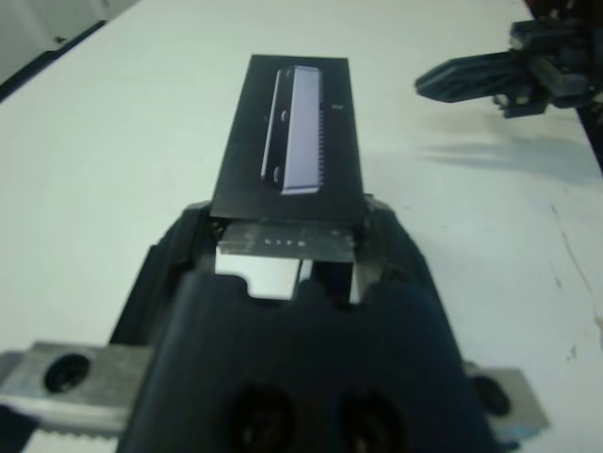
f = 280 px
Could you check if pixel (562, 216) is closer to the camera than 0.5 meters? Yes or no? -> Yes
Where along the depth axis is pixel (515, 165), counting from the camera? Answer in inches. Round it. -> Looks like 11 inches.
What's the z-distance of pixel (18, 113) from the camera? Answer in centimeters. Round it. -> Estimated at 42 centimeters.
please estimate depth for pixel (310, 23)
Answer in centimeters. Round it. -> 51 centimeters.
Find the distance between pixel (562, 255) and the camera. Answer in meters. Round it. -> Depth: 0.22 meters.
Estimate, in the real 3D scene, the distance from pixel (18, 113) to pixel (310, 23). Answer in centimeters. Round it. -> The distance is about 51 centimeters.
